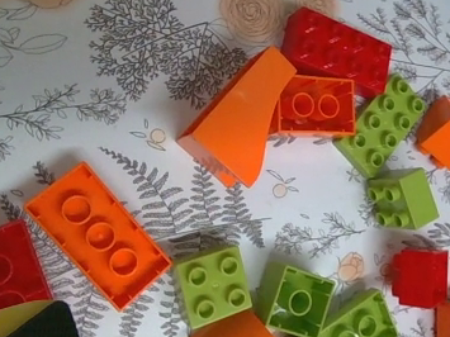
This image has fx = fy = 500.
Seen by the camera, which item is not farther left, the orange lego @ [76, 209] or the green lego @ [392, 114]?
Answer:
The green lego.
Tapping the green lego @ [392, 114] on its right side as the camera sees it: will that move the green lego @ [392, 114] away from the orange lego @ [76, 209]?
Answer:
No.
Reading the photo row by row from the top, which of the green lego @ [392, 114] or the orange lego @ [76, 209] would you reach first?
Answer:
The green lego.
